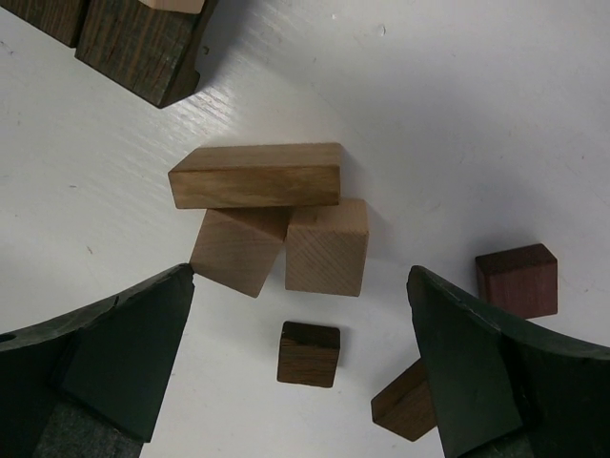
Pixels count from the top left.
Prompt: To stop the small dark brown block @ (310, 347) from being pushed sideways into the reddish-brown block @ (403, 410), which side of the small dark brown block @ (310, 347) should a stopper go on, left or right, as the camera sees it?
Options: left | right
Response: right

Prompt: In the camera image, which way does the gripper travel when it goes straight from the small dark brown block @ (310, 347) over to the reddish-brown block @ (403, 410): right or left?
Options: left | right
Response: right

